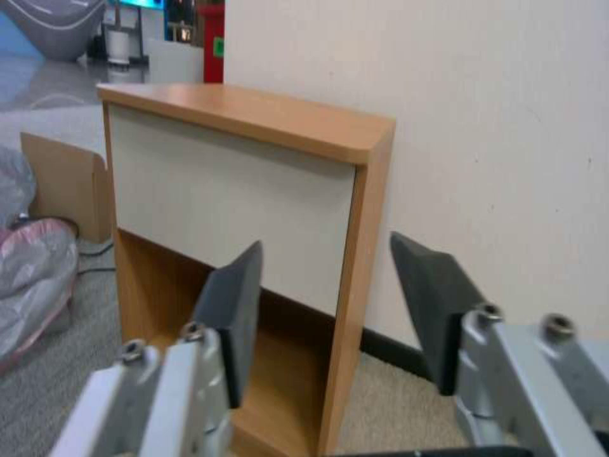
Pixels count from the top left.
(1) From where this photo was taken, how far away is point (x=558, y=53) (inches)? Format: JSON
Solution: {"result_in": 21.6}
(2) Of point (x=354, y=190) and point (x=215, y=247), which lies nearer to the camera? Format: JSON
Solution: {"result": "point (x=354, y=190)"}
(3) Guess how far point (x=465, y=240) is from the lens. (Unit: inches) Format: JSON
Solution: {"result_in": 27.0}
(4) Looking at this photo, what's the depth of point (x=151, y=141) (inches)? Format: JSON
Solution: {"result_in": 17.2}
(5) What's the depth of point (x=290, y=162) in this frame (inches)? Format: JSON
Solution: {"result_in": 14.7}
